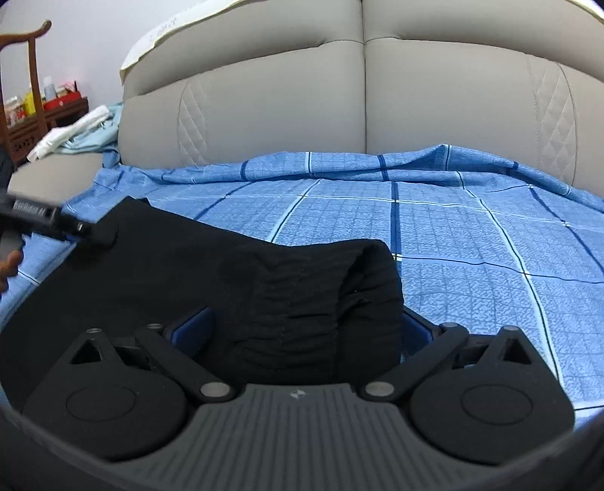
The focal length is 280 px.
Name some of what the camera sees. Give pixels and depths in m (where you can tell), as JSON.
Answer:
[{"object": "black pants", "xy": [264, 272]}, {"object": "headboard", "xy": [363, 94], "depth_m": 0.412}, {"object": "blue checked bedsheet", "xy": [472, 241], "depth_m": 0.196}]

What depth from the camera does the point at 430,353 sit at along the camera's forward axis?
0.229ft

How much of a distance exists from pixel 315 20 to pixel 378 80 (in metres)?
0.18

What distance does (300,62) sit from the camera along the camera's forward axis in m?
0.43

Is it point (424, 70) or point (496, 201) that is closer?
point (496, 201)

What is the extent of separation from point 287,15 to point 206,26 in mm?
191

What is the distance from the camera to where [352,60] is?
409mm

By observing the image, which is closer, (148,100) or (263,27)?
(263,27)

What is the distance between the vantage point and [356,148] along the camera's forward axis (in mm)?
438

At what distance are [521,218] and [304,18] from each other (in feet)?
1.59

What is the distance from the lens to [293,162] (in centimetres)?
39.5

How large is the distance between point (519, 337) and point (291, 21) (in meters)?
0.57

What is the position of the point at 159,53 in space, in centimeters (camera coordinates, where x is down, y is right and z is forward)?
(-47.6, -35.5, 51.6)

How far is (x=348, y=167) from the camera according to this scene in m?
0.38

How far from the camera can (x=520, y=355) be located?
0.203ft

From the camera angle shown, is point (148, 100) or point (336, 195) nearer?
point (336, 195)

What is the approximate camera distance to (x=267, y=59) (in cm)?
44.7

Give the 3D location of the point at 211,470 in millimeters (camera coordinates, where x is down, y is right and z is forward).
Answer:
(37, -15, 33)
